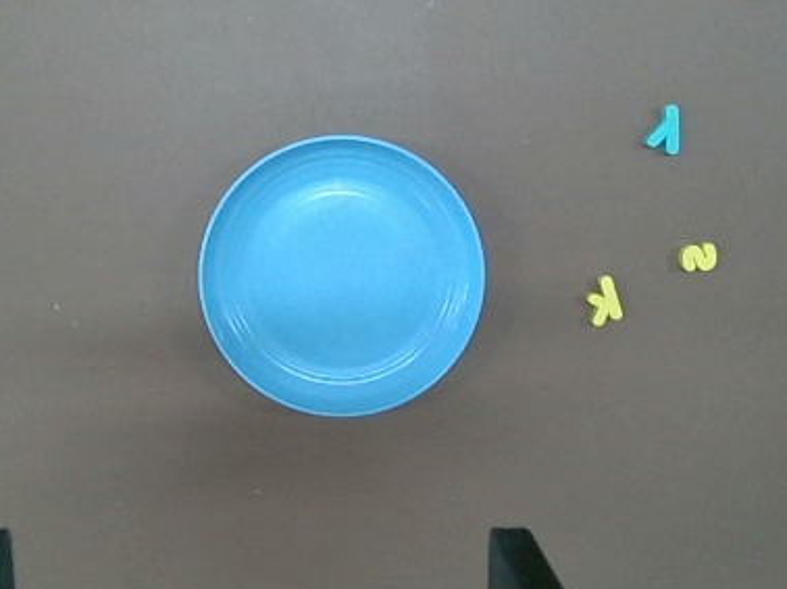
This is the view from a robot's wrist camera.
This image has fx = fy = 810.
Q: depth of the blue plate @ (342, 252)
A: Roughly 574mm.
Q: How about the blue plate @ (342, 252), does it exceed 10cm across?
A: Yes
